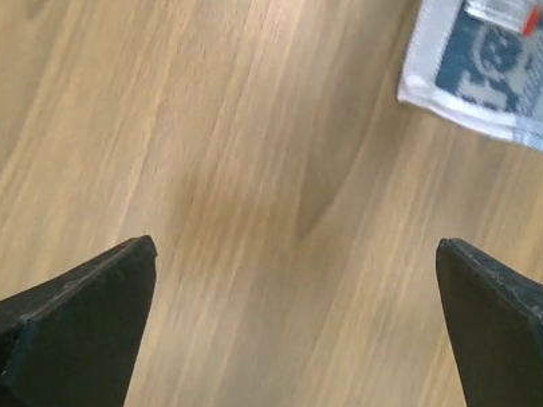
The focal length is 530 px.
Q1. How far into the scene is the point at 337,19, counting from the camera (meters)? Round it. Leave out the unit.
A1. 0.24

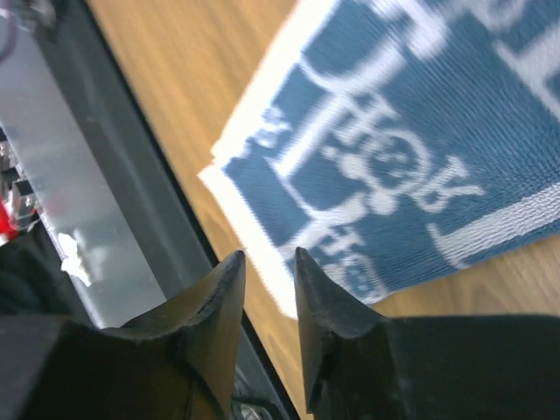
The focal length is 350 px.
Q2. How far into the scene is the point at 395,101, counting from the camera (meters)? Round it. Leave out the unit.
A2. 0.14

